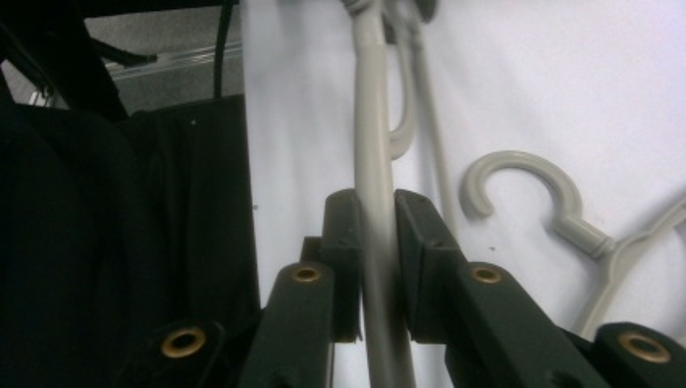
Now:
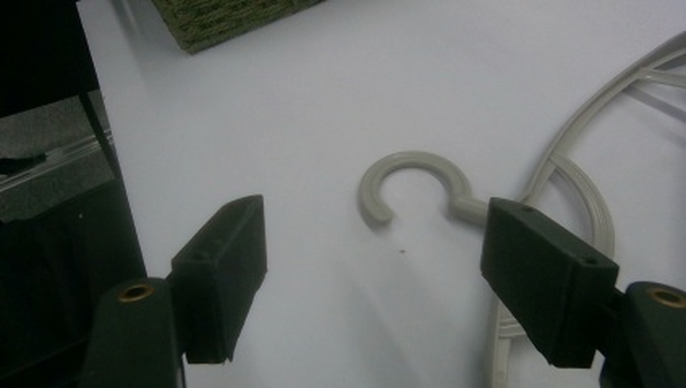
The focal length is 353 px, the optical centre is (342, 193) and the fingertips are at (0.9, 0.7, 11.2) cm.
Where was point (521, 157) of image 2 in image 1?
[649, 194]
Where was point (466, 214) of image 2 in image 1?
[570, 233]
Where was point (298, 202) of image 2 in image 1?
[401, 170]
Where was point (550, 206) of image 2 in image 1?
[668, 254]
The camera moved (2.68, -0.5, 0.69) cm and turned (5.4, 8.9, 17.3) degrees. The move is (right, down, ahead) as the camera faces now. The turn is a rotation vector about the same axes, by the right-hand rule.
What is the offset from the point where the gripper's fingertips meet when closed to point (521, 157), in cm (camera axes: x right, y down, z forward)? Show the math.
Match in image 1: (649, 194)
Lens distortion: small
Corrected for the turn = (649, 194) rotated by (-5.4, -8.9, -17.3) degrees = (556, 151)
Disparity in x = 556 - 521 = 35 px
Pixels from centre = 556 - 342 = 214 px
Depth = (focal length * move right - pixels from centre * move ahead) / disparity = (353 * 2.68 - 214 * 0.69) / 35 = (946.04 - 147.66) / 35 = 798.38 / 35 = 22.8 cm
Right of the camera: about 11.7 cm
Down from the camera: about -2.4 cm
From the fingertips = (right, down, depth) - fingertips = (11.7, -2.4, 22.8) - (0.9, 0.7, 11.2) = (10.8, -3.1, 11.6) cm
Would the fingertips close on that exact spot? no
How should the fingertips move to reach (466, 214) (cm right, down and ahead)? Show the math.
Match in image 1: (570, 233)
Lens distortion: small
Corrected for the turn = (570, 233) rotated by (-5.4, -8.9, -17.3) degrees = (507, 205)
Disparity in x = 507 - 466 = 41 px
Pixels from centre = 507 - 342 = 165 px
Depth = (focal length * move right - pixels from centre * move ahead) / disparity = (353 * 2.68 - 165 * 0.69) / 41 = (946.04 - 113.85) / 41 = 832.19 / 41 = 20.3 cm
Right of the camera = (x - centre x) * depth / focal length = (466 - 342) * 20.3 / 353 = 7.1 cm
Down from the camera = (y - centre y) * depth / focal length = (214 - 193) * 20.3 / 353 = 1.2 cm
From the fingertips = (right, down, depth) - fingertips = (7.1, 1.2, 20.3) - (0.9, 0.7, 11.2) = (6.2, 0.5, 9.1) cm
Would the fingertips close on that exact spot? no
